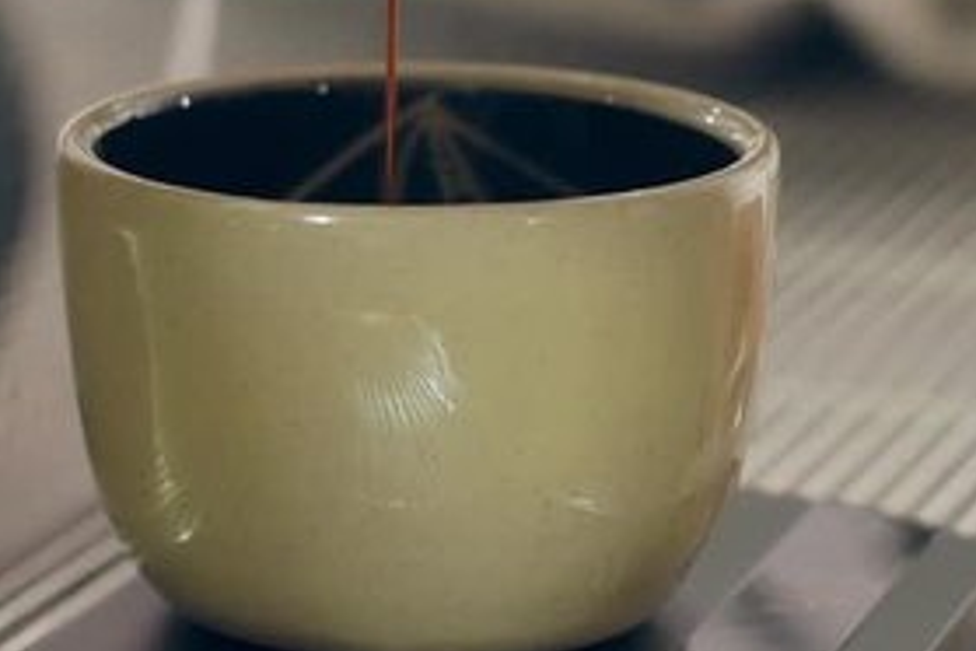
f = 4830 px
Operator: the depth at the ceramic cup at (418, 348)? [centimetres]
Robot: 52.3 centimetres
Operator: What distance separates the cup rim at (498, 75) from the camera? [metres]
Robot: 0.583 metres
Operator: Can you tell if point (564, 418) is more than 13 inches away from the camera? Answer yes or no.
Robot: Yes
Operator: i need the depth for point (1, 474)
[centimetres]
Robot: 64.0 centimetres
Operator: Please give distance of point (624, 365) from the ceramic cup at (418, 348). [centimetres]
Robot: 2.5 centimetres
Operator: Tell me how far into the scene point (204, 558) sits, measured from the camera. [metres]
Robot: 0.541 metres
